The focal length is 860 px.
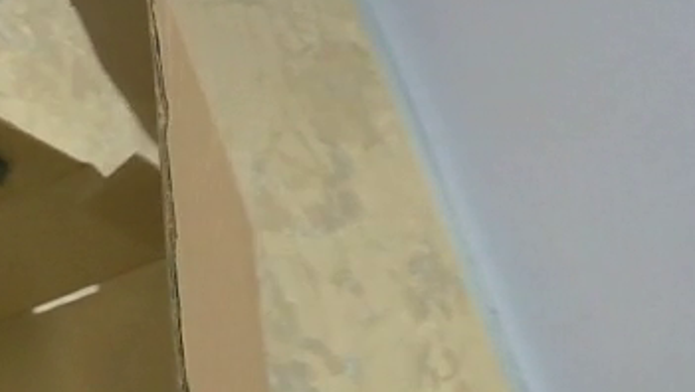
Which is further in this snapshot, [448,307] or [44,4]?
[448,307]

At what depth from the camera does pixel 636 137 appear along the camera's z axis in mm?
673

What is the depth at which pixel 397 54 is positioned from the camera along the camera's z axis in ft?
2.74

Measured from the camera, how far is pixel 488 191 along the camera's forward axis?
779 mm

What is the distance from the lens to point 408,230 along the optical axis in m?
0.75

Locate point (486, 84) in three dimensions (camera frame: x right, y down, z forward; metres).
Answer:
(0.113, -0.092, 0.773)

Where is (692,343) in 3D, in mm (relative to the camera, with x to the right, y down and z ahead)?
(240, 107, 648)

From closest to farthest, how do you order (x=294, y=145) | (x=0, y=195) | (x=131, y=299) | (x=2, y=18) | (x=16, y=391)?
1. (x=0, y=195)
2. (x=131, y=299)
3. (x=16, y=391)
4. (x=2, y=18)
5. (x=294, y=145)

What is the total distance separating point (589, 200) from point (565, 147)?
0.05m

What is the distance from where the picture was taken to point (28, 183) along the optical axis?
15.68 inches

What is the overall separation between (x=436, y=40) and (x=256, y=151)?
0.21 m

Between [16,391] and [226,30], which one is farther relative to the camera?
[226,30]

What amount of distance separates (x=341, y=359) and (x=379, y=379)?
0.03 meters

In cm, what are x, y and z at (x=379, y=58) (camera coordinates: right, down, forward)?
(2.5, -12.4, 82.7)

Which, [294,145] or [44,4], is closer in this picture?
[44,4]

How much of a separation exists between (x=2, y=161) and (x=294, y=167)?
352 millimetres

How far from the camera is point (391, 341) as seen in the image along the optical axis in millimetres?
689

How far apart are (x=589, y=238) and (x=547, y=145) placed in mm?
82

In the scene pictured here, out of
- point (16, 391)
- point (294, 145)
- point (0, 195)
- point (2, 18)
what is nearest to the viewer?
point (0, 195)

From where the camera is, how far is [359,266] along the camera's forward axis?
2.318 ft

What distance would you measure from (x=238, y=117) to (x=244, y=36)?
0.08 meters

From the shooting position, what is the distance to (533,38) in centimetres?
73.7

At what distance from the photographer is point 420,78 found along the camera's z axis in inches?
32.48
